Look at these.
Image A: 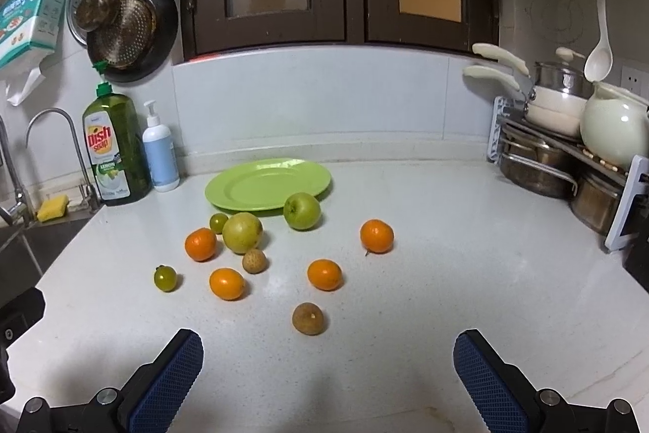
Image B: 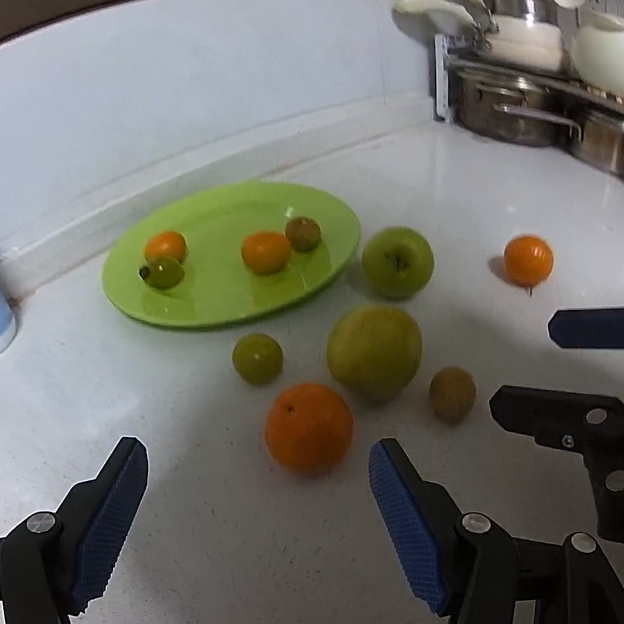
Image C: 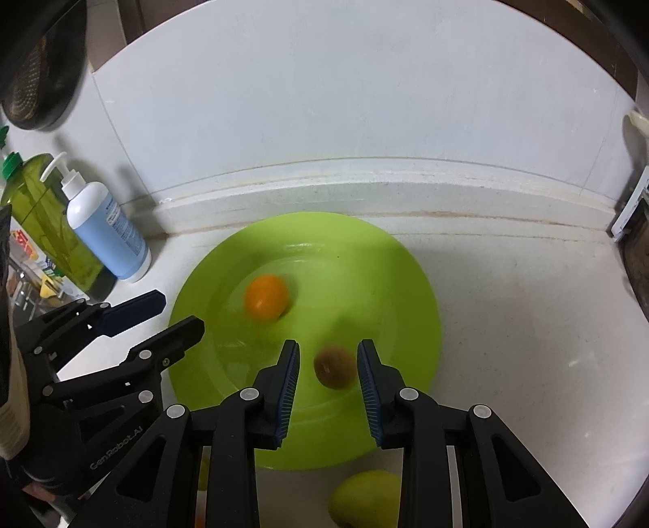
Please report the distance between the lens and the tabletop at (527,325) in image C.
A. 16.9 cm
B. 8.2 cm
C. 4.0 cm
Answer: A
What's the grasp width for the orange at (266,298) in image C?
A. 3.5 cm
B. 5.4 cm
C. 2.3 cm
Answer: A
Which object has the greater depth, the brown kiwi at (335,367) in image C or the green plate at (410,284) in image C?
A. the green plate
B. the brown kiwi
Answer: A
